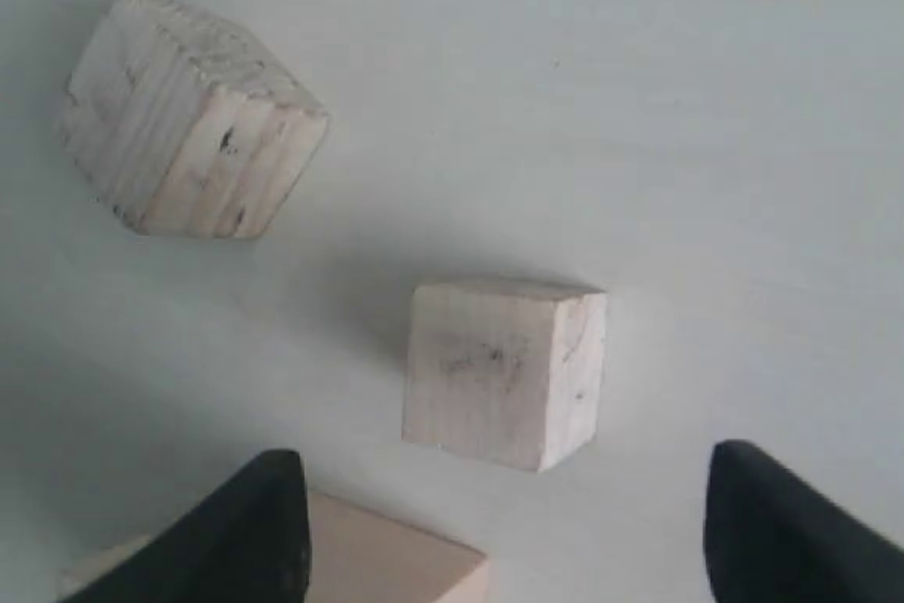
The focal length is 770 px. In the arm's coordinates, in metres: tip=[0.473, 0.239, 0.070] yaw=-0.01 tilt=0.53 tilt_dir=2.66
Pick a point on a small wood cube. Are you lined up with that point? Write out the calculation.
Small wood cube: at (505, 374)
Spot straight below the gripper: (662, 380)
Offset right in the picture ~ -0.027 m
Offset up in the picture ~ 0.007 m
Picture right, in the arm's axes = (cos(yaw), sin(yaw)) = (cos(-0.01), sin(-0.01)) = (1.000, -0.010)
Picture up, in the arm's axes = (-sin(yaw), cos(yaw)) = (0.010, 1.000)
Move = offset right * picture right + offset up * picture up = -0.027 * (1.000, -0.010) + 0.007 * (0.010, 1.000) = (-0.027, 0.007) m
Target = tip + move = (0.473, 0.239) + (-0.027, 0.007) = (0.446, 0.246) m
Distance to move = sqrt((-0.027)**2 + 0.007**2) = 0.028 m
Lined up (within 0.02 m)? 0.028 >= 0.02, so no
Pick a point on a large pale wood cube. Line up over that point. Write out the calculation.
Large pale wood cube: at (192, 132)
Spot straight below the gripper: (662, 380)
Offset right in the picture ~ -0.122 m
Offset up in the picture ~ 0.063 m
Picture right, in the arm's axes = (cos(yaw), sin(yaw)) = (cos(-0.01), sin(-0.01)) = (1.000, -0.010)
Picture up, in the arm's axes = (-sin(yaw), cos(yaw)) = (0.010, 1.000)
Move = offset right * picture right + offset up * picture up = -0.122 * (1.000, -0.010) + 0.063 * (0.010, 1.000) = (-0.121, 0.064) m
Target = tip + move = (0.473, 0.239) + (-0.121, 0.064) = (0.352, 0.303) m
Distance to move = sqrt((-0.121)**2 + 0.064**2) = 0.137 m
Lined up before moving (within 0.02 m)? 0.137 >= 0.02, so no
